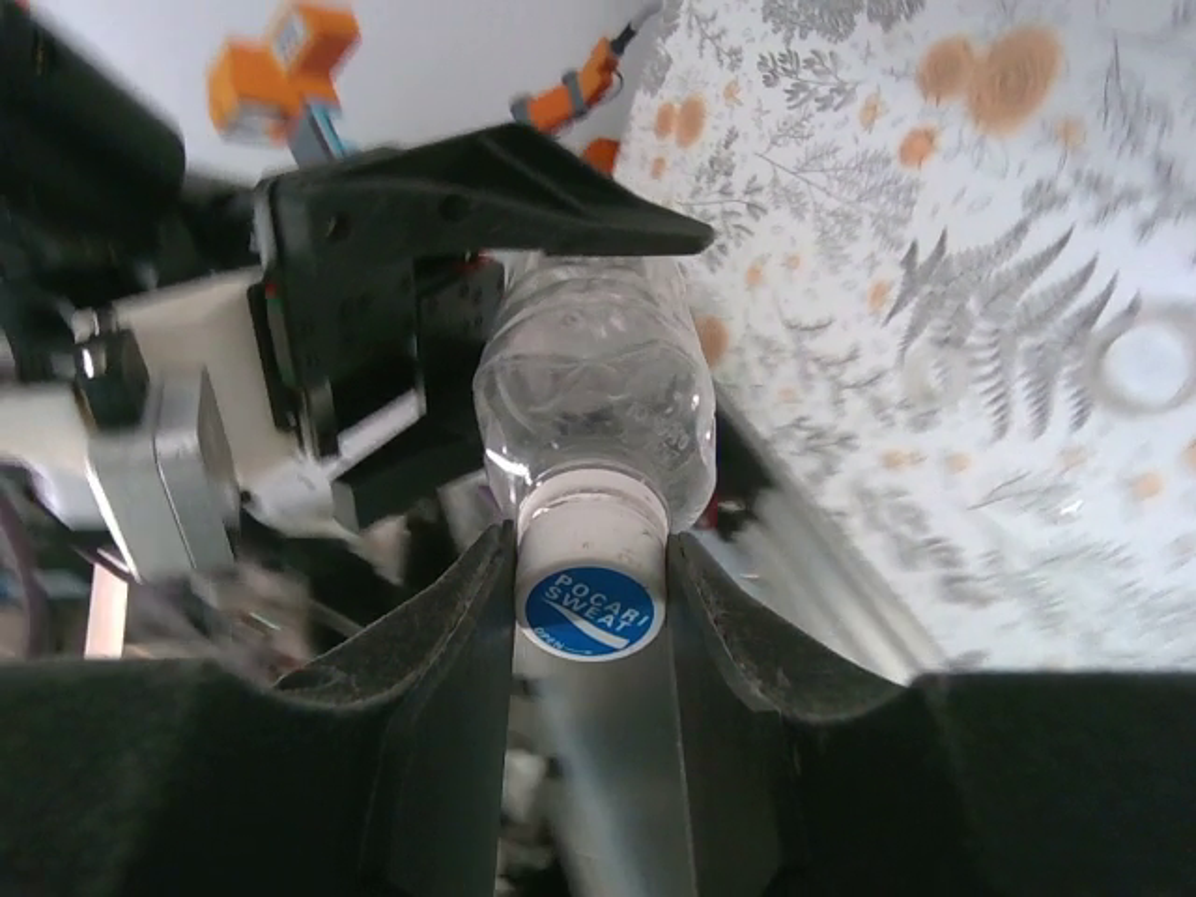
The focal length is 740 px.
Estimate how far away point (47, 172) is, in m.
0.202
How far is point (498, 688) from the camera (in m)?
0.117
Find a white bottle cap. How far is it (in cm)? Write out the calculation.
Pixel: (591, 524)
Edge pixels: (588, 660), (595, 470)
Span in pixels = √((595 - 588)² + (660 - 470)²) = 190 px
Physical span ≈ 3.8 cm
Depth = focal length · physical span / span in pixels = 740 · 3.8 / 190 = 14.8 cm
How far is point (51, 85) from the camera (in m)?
0.195
